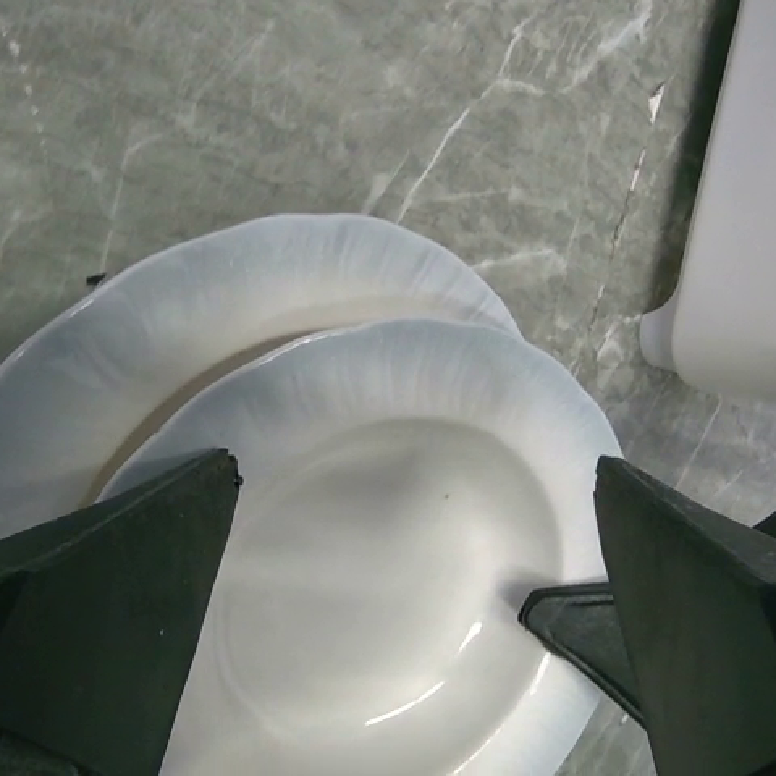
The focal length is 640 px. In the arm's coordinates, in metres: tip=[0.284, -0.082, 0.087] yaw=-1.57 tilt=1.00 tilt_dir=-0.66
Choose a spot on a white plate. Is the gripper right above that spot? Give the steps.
White plate: at (416, 453)
Going straight down, the gripper lands at: (339, 444)
Offset right in the picture ≈ 0.029 m
Offset up in the picture ≈ -0.007 m
Picture right, in the arm's axes = (cos(yaw), sin(yaw)) = (cos(-1.57), sin(-1.57)) = (0.001, -1.000)
Picture up, in the arm's axes = (-sin(yaw), cos(yaw)) = (1.000, 0.001)
Move = offset right × picture right + offset up × picture up = 0.029 × (0.001, -1.000) + (-0.007) × (1.000, 0.001) = (-0.007, -0.029) m
Target = tip + move = (0.284, -0.082) + (-0.007, -0.029) = (0.277, -0.111) m
Length of the move = √((-0.007)² + (-0.029)²) = 0.030 m
Lined up (within 0.02 m)? 0.030 ≥ 0.02, so no
